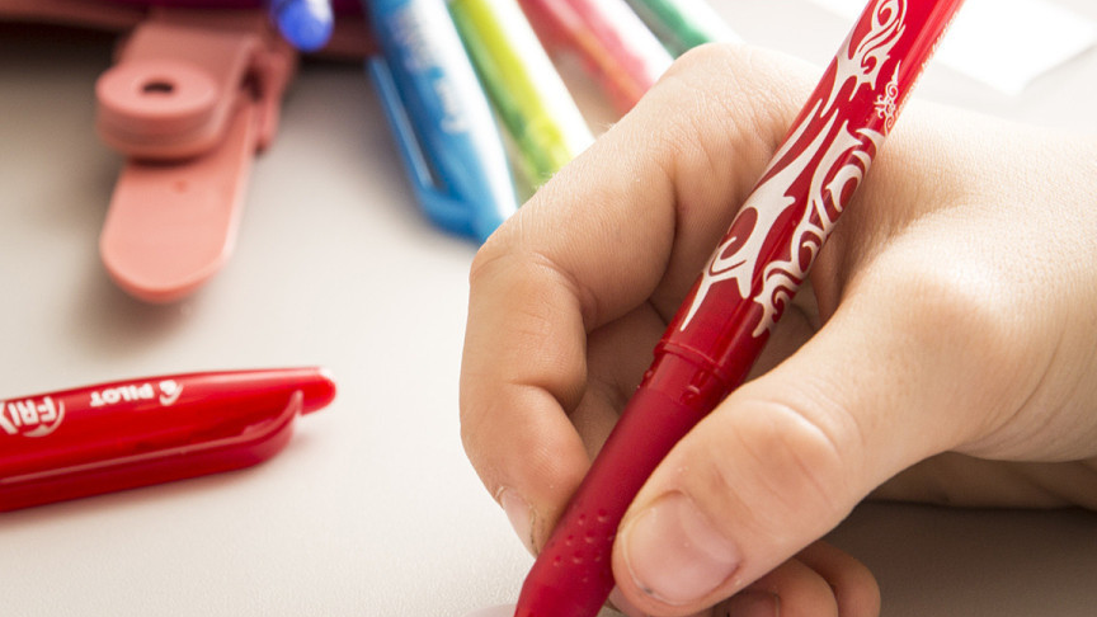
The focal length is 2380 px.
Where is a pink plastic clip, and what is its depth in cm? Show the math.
Position in the image: (186, 141)
Edge pixels: (146, 298), (216, 13)
Span in pixels = √((216 - 146)² + (298 - 13)²) = 293 px
Real span ≈ 4.6 cm
Depth = focal length · real span / span in pixels = 2380 · 4.6 / 293 = 37.4 cm
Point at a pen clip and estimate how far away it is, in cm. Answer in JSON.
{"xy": [159, 461], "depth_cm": 31.7}
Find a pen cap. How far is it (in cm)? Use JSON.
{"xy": [97, 436], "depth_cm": 31.4}
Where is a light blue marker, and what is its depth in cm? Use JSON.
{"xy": [418, 57], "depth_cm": 37.8}
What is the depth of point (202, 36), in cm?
39.9
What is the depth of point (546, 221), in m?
0.30
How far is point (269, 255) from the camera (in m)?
0.36
